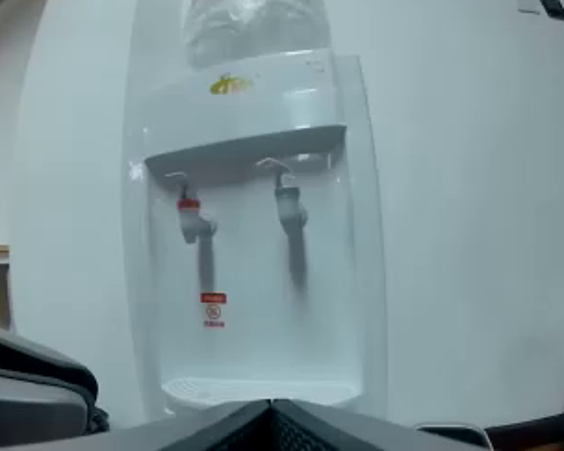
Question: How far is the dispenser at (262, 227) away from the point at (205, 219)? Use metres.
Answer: It comes to 0.073 metres.

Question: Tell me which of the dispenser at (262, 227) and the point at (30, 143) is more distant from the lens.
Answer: The point at (30, 143) lies farther out.

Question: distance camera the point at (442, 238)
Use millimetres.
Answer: It's about 580 millimetres away.

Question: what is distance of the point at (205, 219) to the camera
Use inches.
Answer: 13.3 inches.

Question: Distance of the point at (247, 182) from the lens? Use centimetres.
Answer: Somewhere near 33.5 centimetres.

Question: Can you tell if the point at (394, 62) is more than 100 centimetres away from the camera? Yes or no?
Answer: No

